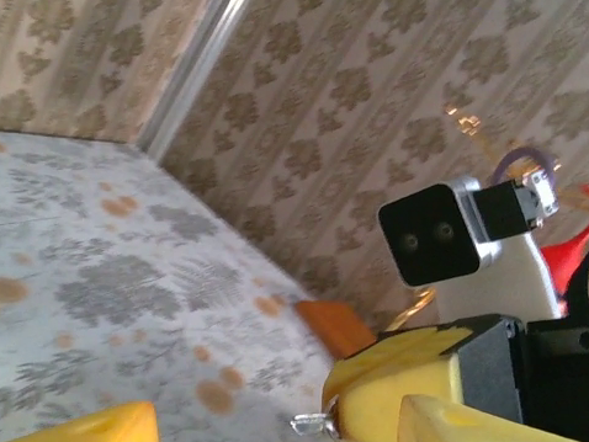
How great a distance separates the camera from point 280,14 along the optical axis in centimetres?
80.4

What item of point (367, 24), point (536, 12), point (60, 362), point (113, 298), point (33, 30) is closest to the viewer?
point (60, 362)

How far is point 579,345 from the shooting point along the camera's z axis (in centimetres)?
17.5

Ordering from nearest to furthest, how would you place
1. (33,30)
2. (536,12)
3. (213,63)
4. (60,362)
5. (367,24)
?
1. (60,362)
2. (33,30)
3. (536,12)
4. (367,24)
5. (213,63)

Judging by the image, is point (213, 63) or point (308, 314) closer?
point (308, 314)

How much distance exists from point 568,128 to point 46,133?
0.74 meters

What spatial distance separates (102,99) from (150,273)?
352 millimetres

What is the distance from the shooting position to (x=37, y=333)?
0.37 meters

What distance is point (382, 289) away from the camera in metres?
0.78

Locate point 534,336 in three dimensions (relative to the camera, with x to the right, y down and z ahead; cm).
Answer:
(9.2, 4.5, 18.7)

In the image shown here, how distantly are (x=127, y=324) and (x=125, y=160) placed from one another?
404 millimetres

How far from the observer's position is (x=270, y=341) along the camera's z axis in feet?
1.88

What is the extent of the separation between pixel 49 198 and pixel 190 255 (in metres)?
0.19

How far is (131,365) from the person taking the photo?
401 mm

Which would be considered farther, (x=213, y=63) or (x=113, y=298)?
(x=213, y=63)

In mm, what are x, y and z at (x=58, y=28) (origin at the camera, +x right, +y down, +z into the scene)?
(-302, -246, 607)

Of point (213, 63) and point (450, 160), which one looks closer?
point (450, 160)

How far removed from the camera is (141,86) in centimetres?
80.4

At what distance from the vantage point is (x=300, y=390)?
0.52 meters

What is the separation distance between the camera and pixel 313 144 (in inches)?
31.62

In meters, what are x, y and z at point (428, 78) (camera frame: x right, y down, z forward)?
(0.197, -0.211, 0.732)

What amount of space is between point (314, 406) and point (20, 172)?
435 millimetres

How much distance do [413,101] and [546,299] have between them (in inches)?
23.12
